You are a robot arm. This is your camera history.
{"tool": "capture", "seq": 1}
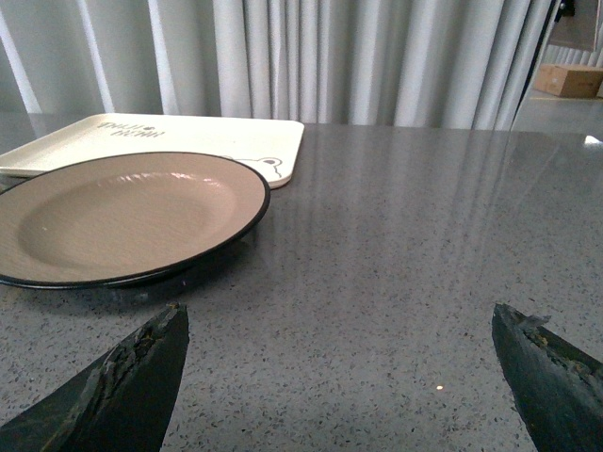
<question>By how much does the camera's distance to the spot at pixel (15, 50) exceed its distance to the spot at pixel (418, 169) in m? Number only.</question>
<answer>0.135</answer>
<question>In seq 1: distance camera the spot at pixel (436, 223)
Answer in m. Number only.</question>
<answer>0.385</answer>
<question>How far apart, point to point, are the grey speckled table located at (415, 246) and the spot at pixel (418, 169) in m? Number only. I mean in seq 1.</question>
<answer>0.203</answer>
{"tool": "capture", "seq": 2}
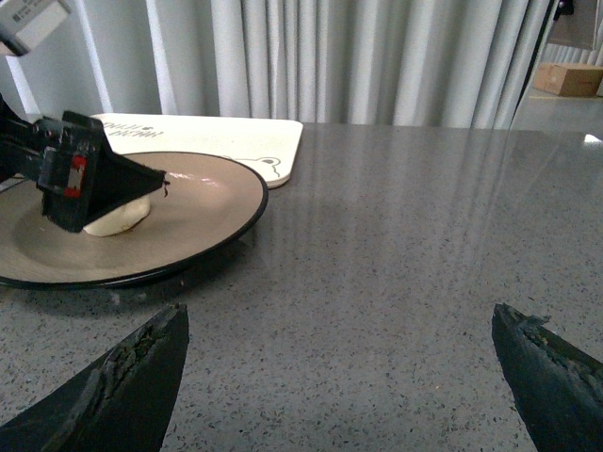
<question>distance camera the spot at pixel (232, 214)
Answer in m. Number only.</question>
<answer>0.307</answer>
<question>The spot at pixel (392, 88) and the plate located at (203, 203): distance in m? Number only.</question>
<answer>0.506</answer>
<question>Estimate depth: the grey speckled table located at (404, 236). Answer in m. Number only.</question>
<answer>0.359</answer>
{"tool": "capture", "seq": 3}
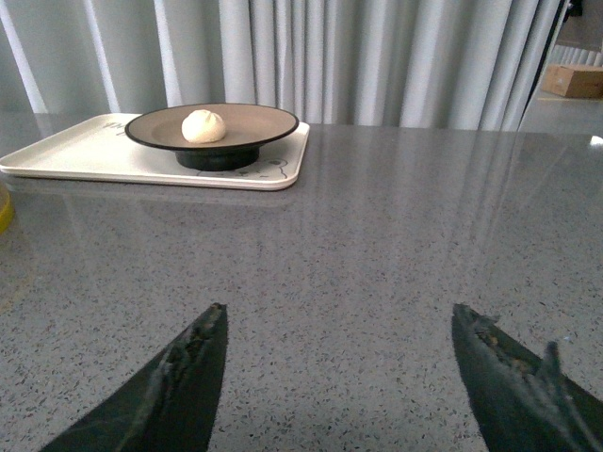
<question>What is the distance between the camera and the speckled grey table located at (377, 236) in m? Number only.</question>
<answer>0.358</answer>
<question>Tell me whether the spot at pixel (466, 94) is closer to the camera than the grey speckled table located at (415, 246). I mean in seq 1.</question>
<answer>no</answer>
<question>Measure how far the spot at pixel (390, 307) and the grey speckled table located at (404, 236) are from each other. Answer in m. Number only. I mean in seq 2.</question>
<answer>0.106</answer>
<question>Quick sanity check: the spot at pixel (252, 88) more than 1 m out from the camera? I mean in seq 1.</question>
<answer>no</answer>
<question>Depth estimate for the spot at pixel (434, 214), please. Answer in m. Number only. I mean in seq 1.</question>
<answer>0.404</answer>
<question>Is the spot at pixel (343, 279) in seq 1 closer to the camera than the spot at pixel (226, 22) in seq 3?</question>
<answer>yes</answer>
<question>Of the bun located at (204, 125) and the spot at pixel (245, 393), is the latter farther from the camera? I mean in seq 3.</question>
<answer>no</answer>
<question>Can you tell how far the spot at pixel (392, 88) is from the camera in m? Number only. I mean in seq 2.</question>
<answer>0.707</answer>
